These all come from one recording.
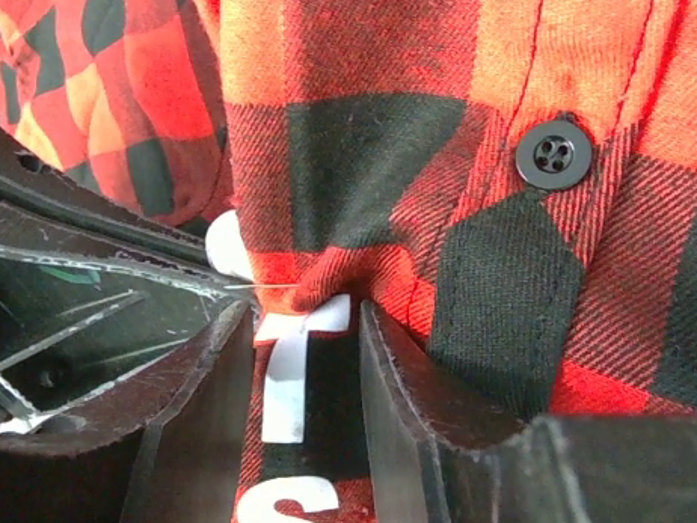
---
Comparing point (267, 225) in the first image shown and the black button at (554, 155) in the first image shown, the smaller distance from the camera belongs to the black button at (554, 155) in the first image shown.
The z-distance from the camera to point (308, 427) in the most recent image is 145 mm.
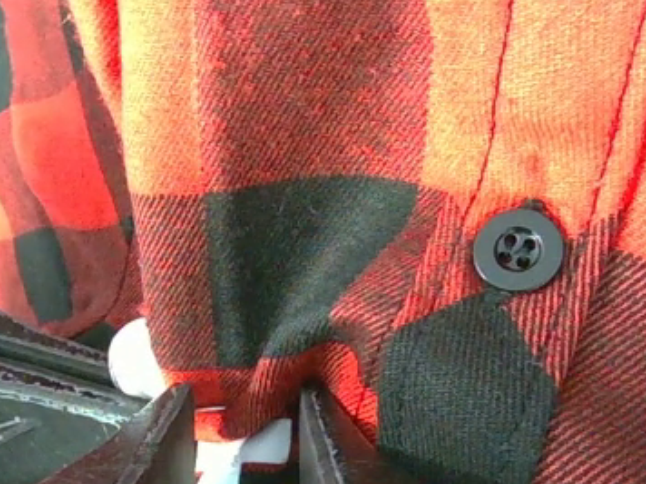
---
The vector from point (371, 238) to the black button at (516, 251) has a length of 29 mm.
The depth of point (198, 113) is 125 mm.
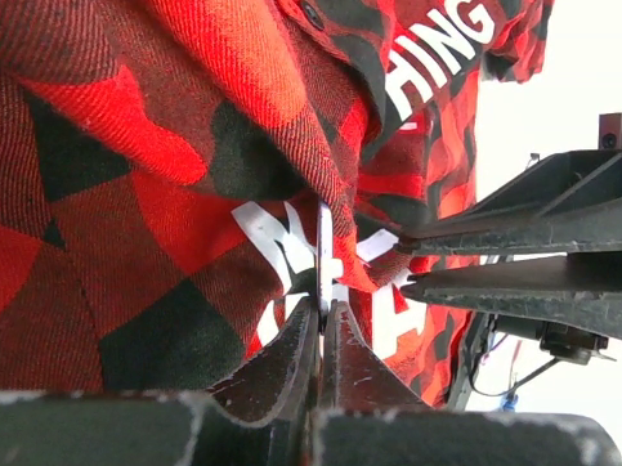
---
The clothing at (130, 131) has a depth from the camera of 116 mm.
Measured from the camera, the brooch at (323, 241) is 135 mm away.
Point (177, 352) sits 157 mm from the camera.
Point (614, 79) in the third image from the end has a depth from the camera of 99 mm.
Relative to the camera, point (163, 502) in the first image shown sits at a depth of 74 mm.
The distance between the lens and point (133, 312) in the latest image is 150 mm.
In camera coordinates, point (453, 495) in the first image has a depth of 51 mm.
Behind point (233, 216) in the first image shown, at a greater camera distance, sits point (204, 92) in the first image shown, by 33 mm.
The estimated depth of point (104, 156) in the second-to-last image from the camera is 186 mm.
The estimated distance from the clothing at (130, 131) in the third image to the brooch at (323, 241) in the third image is 54 mm.
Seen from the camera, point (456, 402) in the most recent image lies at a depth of 559 mm.
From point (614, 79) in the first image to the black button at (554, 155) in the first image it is 16 mm.
